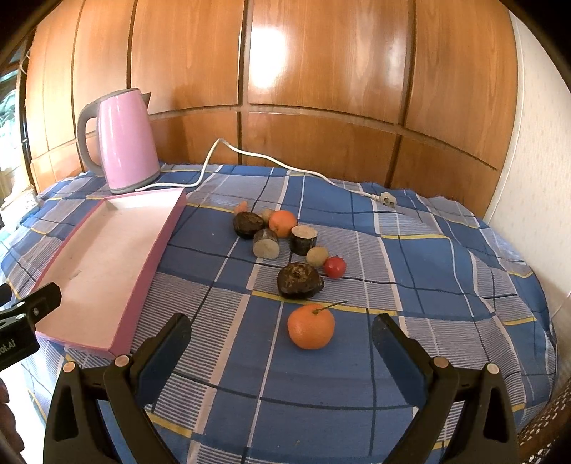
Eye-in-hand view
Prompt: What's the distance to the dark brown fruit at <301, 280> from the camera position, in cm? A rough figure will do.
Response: 21 centimetres

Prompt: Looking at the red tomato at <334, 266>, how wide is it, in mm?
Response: 25 millimetres

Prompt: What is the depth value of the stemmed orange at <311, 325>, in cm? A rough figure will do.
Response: 16 centimetres

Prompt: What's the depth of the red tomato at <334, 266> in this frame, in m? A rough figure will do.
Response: 0.24 metres

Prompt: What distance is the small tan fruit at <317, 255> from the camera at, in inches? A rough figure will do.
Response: 10 inches

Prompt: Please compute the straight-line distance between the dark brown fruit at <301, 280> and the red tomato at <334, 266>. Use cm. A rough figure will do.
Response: 5 centimetres

